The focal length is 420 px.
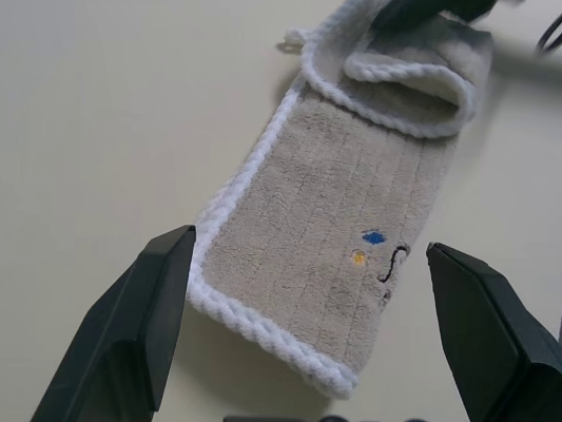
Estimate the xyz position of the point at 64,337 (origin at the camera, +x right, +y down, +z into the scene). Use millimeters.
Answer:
(-109, 64, 206)

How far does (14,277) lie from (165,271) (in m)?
0.173

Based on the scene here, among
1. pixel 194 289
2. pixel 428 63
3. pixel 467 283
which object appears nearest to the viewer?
pixel 467 283

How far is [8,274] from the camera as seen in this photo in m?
0.222

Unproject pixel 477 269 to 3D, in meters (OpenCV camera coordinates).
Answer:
(0.049, 0.015, 0.103)

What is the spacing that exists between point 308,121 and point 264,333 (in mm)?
153

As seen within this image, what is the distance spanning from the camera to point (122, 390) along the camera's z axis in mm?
80

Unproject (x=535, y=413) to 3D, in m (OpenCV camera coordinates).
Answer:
(0.049, 0.039, 0.079)

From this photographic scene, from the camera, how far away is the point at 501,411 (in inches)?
3.32

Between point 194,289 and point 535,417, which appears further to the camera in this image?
point 194,289

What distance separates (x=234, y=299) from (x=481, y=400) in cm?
12.2

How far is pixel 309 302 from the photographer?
203 mm

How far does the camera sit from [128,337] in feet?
0.250

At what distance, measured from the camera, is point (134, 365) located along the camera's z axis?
0.259ft

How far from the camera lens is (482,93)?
33.4 centimetres

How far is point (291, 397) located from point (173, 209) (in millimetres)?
127

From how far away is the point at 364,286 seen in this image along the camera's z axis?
0.696 ft

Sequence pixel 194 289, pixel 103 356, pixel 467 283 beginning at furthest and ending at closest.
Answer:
pixel 194 289 → pixel 467 283 → pixel 103 356

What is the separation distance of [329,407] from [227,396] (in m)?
0.050

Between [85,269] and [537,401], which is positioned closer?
[537,401]

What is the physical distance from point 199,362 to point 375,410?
0.090 metres

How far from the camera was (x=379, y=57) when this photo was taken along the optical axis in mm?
306

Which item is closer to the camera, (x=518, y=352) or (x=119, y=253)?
(x=518, y=352)
